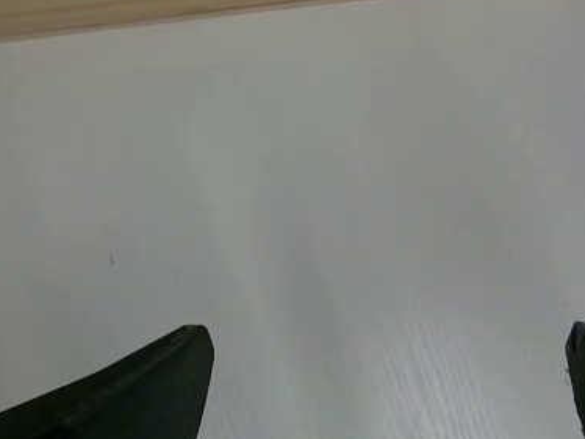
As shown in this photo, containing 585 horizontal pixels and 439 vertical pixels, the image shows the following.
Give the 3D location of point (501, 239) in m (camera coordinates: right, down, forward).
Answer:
(0.139, 0.013, 0.393)

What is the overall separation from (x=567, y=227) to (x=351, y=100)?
17.2cm

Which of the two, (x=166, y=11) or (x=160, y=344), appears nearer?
(x=160, y=344)

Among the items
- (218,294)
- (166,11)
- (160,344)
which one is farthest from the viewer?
(166,11)

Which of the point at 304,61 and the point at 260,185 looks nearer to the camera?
the point at 260,185

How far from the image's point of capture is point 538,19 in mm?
457

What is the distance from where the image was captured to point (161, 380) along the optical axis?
0.402 feet

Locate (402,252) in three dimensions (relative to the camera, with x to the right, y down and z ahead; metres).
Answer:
(0.070, 0.021, 0.380)

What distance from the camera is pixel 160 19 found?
40.1cm

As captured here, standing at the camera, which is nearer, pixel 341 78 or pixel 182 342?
pixel 182 342

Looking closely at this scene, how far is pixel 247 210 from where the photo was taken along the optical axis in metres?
0.373

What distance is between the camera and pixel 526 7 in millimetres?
458

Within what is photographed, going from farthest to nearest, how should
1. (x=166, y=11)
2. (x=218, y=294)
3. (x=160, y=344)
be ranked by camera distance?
(x=166, y=11)
(x=218, y=294)
(x=160, y=344)

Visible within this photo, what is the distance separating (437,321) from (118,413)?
0.291 meters

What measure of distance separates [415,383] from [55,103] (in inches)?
10.43

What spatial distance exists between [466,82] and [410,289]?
6.30 inches

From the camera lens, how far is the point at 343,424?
341 mm

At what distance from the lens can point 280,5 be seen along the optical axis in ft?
1.374

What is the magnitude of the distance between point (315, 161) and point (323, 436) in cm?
16.7

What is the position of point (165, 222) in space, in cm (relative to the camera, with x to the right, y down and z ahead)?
(-7.2, 0.2, 36.3)

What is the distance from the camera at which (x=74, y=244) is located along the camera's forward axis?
0.352m

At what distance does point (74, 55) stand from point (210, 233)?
0.134 meters

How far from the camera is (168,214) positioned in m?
0.365
